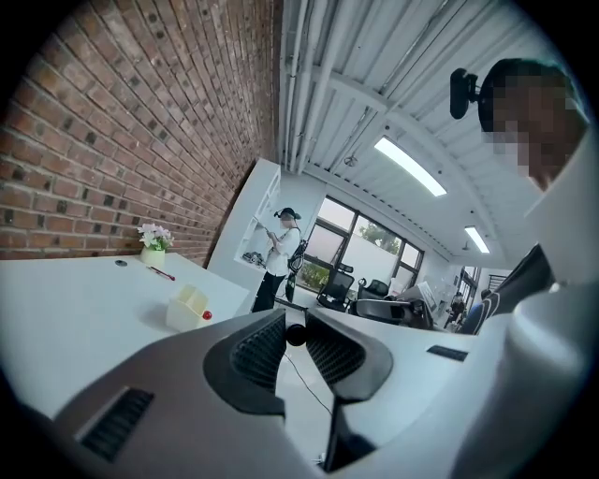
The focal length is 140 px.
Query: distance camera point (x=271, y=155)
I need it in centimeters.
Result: The depth is 187.5 cm.
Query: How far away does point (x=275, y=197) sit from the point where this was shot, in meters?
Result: About 2.086 m from the camera.
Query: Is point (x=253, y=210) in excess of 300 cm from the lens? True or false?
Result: false
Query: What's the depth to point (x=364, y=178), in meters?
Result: Estimated at 2.395 m.
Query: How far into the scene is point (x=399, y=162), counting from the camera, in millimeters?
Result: About 1283 mm from the camera.
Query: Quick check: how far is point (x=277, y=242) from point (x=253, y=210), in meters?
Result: The distance is about 0.451 m.
